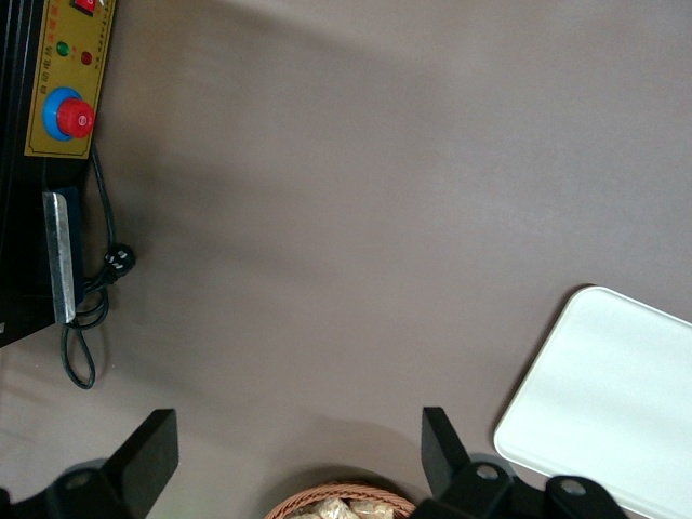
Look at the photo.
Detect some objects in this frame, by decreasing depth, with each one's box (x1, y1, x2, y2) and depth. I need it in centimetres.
- brown wicker basket: [265, 482, 415, 519]; 53.2 cm
- white rectangular tray: [494, 287, 692, 519]; 52.9 cm
- black yellow control box: [25, 0, 116, 159]; 40.7 cm

